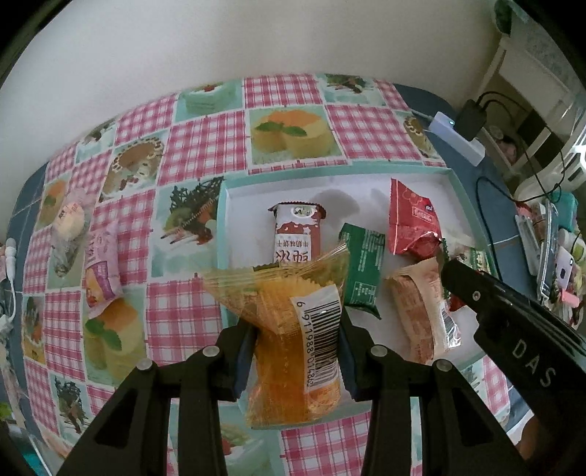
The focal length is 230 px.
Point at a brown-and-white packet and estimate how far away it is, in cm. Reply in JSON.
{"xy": [296, 234], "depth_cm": 19.4}
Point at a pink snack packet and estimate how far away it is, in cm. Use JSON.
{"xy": [100, 267], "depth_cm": 17.2}
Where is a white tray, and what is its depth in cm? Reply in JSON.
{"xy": [366, 179], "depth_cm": 24.1}
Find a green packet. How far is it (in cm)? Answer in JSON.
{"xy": [362, 271], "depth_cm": 18.3}
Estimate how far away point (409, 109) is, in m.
0.311
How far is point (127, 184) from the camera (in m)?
0.247
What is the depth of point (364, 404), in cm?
15.8
